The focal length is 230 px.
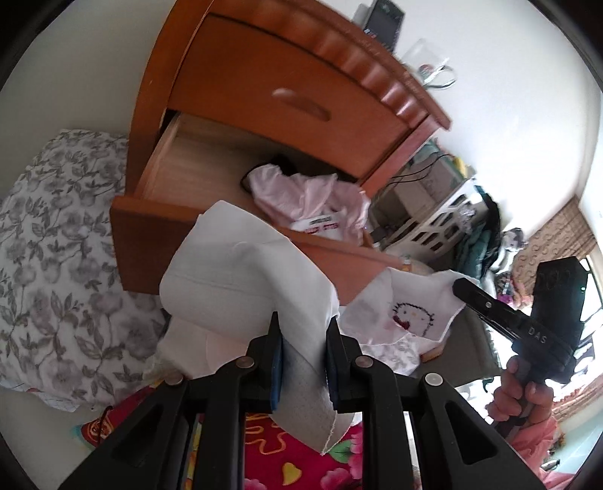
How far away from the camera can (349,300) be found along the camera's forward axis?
403 millimetres

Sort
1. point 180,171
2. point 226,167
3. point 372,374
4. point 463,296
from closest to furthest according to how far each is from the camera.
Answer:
1. point 372,374
2. point 463,296
3. point 180,171
4. point 226,167

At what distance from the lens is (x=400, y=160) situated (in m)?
0.392

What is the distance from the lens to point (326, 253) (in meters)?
0.254

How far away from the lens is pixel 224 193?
345mm

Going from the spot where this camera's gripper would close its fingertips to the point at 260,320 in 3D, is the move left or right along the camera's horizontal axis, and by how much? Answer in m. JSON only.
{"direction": "left", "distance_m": 0.019}

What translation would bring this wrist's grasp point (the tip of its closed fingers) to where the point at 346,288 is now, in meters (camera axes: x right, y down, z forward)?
(0.073, 0.012, 0.225)

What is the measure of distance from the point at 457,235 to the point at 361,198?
0.799 m

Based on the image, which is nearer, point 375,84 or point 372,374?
point 372,374

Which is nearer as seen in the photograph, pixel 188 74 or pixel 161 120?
pixel 188 74

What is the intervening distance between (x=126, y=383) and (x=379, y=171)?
584 mm

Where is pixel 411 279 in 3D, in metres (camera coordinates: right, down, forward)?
(0.104, 0.019, 0.198)

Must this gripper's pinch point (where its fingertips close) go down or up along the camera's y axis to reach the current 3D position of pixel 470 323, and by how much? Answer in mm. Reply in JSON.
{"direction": "down", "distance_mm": 262}

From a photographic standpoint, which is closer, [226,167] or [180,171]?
[180,171]

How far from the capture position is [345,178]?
47.1 centimetres

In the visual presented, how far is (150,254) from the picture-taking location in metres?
0.186

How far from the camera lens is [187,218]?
0.550ft

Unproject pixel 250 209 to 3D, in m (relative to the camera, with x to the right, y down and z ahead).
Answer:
(-0.080, -0.078, 0.358)

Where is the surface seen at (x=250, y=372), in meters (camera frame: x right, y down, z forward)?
(-0.018, 0.040, 0.073)

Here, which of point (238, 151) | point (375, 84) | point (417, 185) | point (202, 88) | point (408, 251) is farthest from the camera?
point (408, 251)

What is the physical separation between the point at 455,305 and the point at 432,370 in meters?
1.060

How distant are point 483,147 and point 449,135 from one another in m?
0.300

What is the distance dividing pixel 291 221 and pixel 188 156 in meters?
0.221

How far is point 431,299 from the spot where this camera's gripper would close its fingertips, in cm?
13.2

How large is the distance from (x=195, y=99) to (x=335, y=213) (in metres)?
0.295

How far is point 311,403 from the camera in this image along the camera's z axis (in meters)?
0.091

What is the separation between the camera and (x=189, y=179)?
1.038 ft
